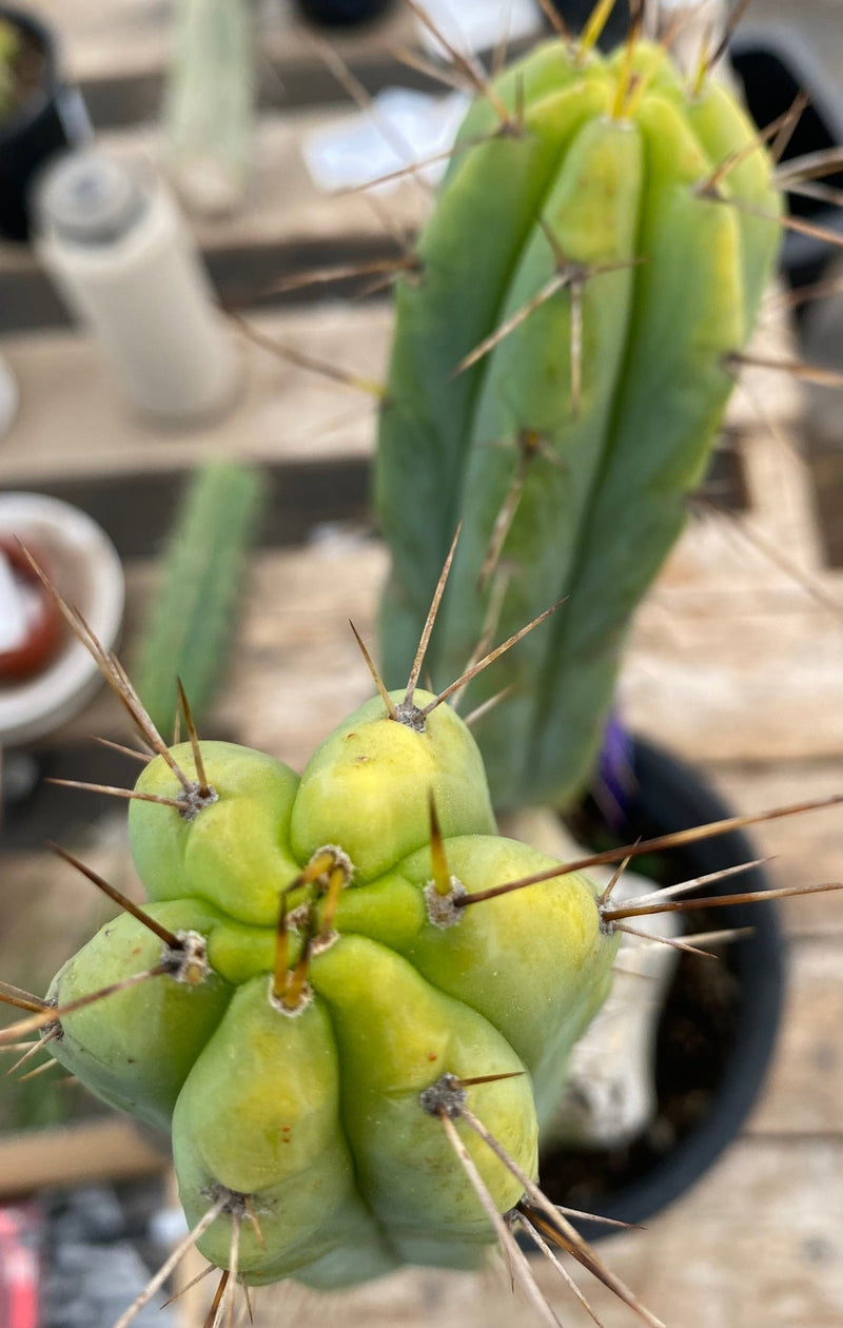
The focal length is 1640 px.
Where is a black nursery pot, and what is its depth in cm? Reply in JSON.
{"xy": [692, 1014], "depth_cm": 56.2}
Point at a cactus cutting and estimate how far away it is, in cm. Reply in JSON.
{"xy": [562, 377], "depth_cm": 40.5}
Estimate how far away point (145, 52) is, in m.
0.810
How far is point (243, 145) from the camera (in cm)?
75.8
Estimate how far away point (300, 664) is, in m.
0.668
